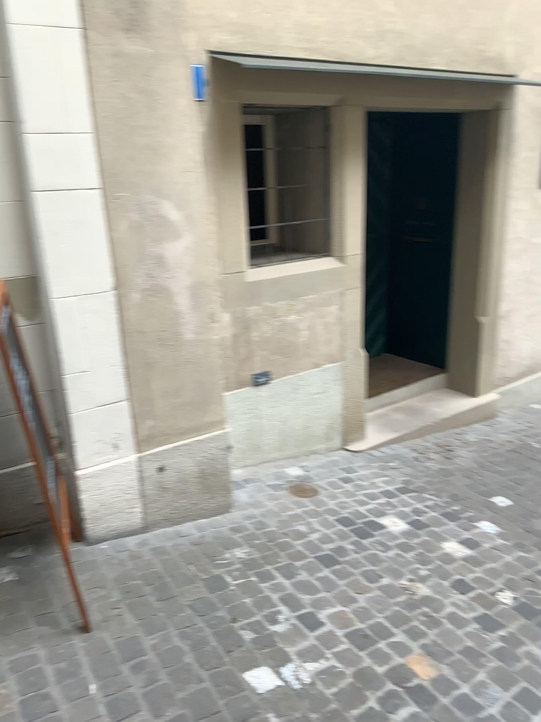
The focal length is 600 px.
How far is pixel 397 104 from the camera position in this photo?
3520 mm

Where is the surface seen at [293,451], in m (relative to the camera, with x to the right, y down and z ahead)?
(0.15, 0.61, 3.70)

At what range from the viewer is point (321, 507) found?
3.14 m

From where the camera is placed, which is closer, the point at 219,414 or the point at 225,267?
the point at 219,414

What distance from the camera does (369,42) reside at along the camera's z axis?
10.9ft

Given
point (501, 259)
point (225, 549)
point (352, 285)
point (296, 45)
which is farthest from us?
point (501, 259)

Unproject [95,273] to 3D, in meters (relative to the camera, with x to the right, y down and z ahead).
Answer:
(-0.69, -0.31, 2.38)

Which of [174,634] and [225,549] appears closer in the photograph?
[174,634]

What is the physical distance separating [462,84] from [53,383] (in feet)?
9.70

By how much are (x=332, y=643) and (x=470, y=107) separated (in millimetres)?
3370

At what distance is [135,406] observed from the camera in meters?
2.60

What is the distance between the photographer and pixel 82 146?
2.26m

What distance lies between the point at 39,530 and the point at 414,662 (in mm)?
1645

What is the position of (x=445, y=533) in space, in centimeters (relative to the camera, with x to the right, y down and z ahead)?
(88, 90, 300)

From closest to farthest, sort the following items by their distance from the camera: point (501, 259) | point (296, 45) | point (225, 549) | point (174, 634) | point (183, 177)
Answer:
point (174, 634) < point (183, 177) < point (225, 549) < point (296, 45) < point (501, 259)

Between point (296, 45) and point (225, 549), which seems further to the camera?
point (296, 45)

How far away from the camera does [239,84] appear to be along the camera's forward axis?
2.98 meters

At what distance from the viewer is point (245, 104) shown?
3148 millimetres

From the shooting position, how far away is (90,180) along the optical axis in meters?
2.29

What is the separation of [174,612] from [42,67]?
2.07 m

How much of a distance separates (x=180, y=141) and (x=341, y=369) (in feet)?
5.97

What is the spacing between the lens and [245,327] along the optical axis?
10.8 feet

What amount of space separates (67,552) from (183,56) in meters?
2.10
